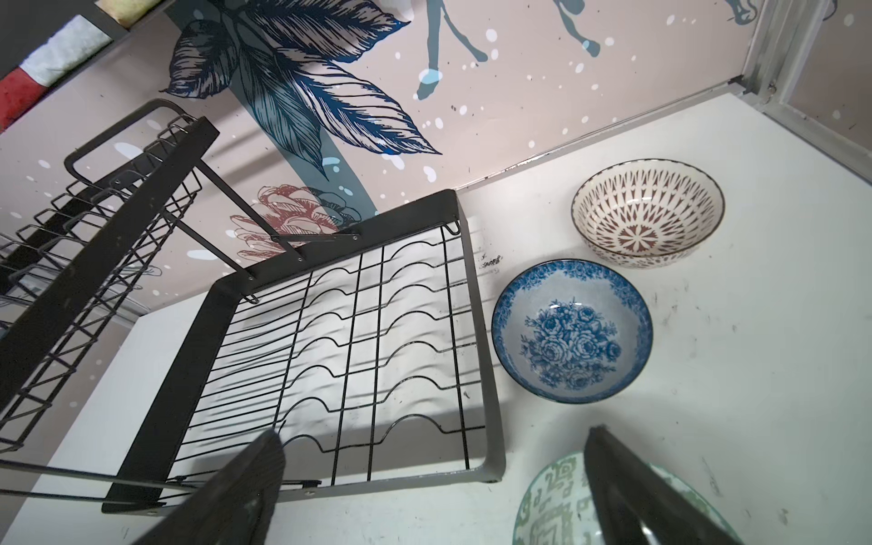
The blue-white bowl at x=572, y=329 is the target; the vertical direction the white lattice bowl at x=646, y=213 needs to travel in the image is down.
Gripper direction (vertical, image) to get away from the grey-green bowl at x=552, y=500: up.
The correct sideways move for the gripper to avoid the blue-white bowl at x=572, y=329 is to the left.
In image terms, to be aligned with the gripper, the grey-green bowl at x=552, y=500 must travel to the left.
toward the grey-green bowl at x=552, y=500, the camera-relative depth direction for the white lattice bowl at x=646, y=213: closer
